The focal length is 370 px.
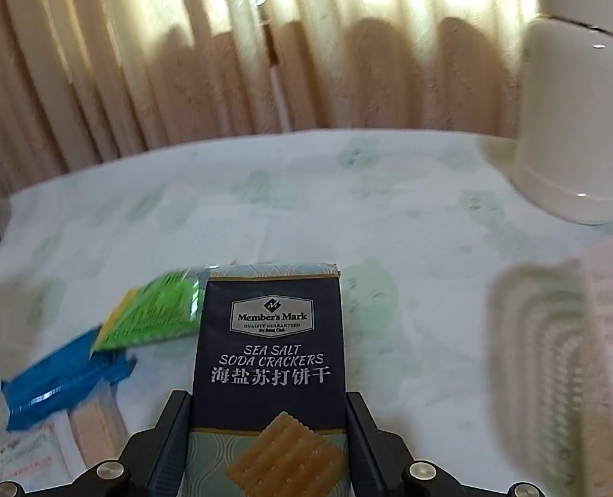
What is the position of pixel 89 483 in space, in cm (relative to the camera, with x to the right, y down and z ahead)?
(-4.6, 5.0, 5.7)

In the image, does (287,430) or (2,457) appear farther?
(2,457)

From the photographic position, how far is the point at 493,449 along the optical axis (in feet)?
0.472

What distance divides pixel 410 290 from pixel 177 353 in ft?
0.518

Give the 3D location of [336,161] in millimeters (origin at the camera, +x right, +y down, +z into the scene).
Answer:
(35, -98, 408)

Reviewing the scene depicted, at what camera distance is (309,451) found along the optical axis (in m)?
0.093

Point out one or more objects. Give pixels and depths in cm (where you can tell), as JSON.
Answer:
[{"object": "white flask", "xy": [575, 96]}, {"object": "desk", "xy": [413, 269], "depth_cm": 25.6}, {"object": "cracker pack", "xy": [269, 413], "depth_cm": 10.2}]

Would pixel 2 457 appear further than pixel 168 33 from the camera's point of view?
No

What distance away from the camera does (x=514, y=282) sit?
23.4 cm

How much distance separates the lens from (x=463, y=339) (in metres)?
0.202

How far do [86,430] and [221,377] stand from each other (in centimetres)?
11.3

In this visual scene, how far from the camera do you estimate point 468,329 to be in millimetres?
207

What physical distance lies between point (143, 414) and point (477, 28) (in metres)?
0.965

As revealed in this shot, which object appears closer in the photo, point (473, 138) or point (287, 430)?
point (287, 430)

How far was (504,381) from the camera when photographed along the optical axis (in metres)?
0.174

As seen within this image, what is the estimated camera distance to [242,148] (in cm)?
42.5

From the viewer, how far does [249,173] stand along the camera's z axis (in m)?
0.416

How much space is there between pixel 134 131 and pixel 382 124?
626 millimetres
